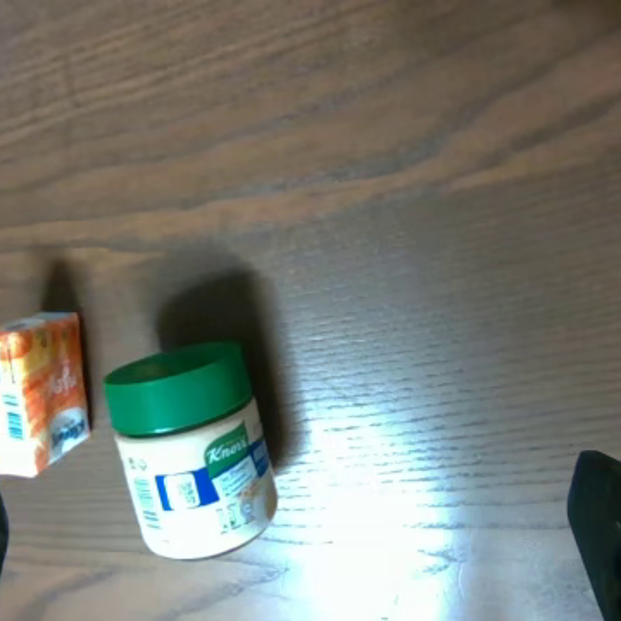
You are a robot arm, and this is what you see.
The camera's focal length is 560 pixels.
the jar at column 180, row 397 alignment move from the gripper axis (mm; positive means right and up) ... -39, -58
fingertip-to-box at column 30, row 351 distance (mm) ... 216
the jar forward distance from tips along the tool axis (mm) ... 123
